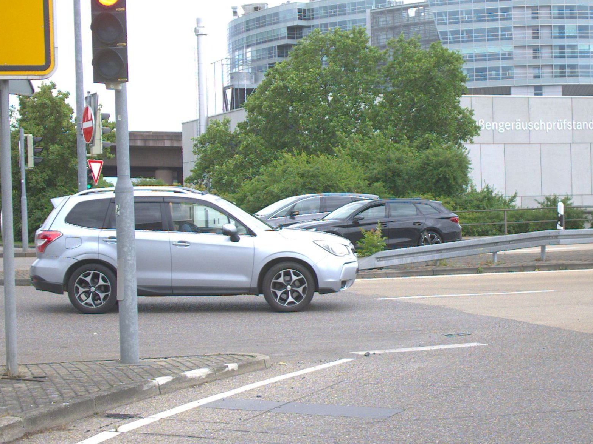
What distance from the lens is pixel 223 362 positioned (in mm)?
11707

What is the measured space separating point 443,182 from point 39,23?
43.6 metres

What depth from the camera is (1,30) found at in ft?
33.5

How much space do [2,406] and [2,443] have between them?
3.83 feet

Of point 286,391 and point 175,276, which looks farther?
point 175,276

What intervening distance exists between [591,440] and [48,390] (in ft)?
12.9

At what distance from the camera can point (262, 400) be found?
975cm

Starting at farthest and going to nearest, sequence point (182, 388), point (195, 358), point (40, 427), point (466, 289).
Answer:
point (466, 289) → point (195, 358) → point (182, 388) → point (40, 427)

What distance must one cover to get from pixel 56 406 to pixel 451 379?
378cm

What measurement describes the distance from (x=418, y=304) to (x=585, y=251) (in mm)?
13793

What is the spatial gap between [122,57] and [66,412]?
3534 millimetres

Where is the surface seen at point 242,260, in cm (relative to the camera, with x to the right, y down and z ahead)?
(-72, 51, 1735)

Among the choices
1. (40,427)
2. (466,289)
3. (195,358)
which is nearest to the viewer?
(40,427)

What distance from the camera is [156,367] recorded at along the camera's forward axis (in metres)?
11.1

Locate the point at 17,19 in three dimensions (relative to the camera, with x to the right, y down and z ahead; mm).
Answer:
(-2206, -1588, 10217)

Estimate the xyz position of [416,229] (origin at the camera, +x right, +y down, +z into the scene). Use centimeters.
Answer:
(293, 18, 3161)

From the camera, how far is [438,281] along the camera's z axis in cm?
2355

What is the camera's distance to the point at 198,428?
8462mm

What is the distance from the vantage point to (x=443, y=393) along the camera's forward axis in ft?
33.6

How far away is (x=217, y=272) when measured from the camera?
17.4 m

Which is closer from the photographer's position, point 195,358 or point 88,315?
point 195,358

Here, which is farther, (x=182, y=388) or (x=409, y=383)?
(x=409, y=383)

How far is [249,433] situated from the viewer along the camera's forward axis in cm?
834
